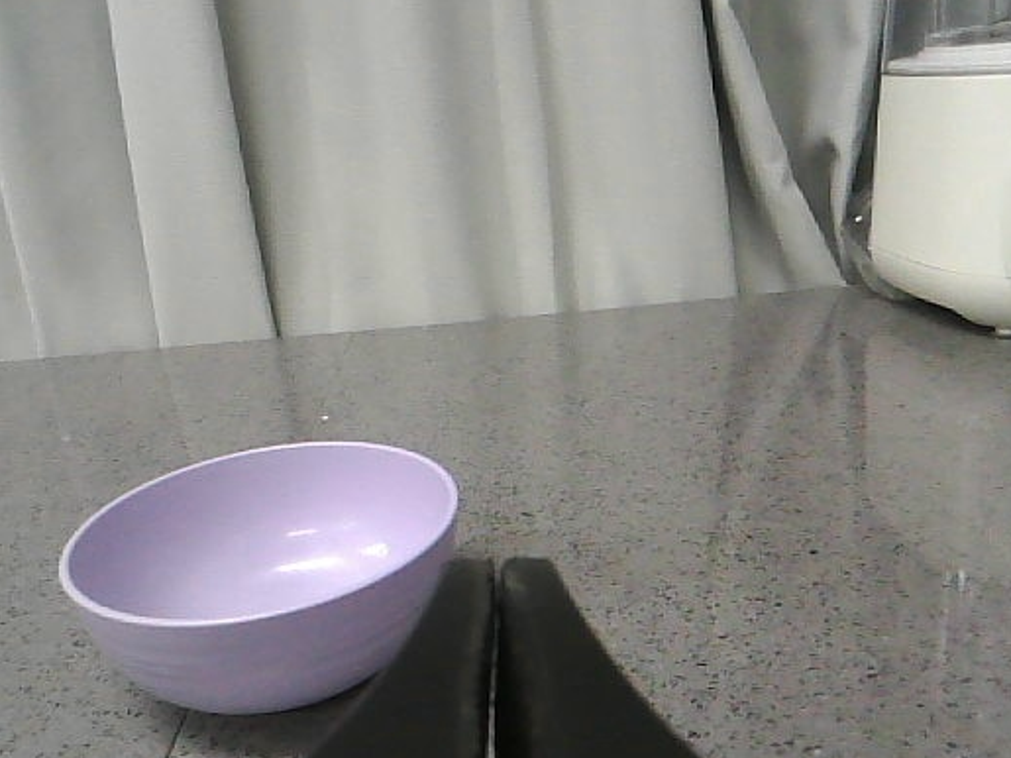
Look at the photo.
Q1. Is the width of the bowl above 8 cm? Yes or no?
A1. Yes

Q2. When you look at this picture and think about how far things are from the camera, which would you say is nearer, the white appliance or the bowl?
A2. I'd say the bowl.

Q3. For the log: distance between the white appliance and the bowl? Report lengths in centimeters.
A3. Roughly 48.5 cm.

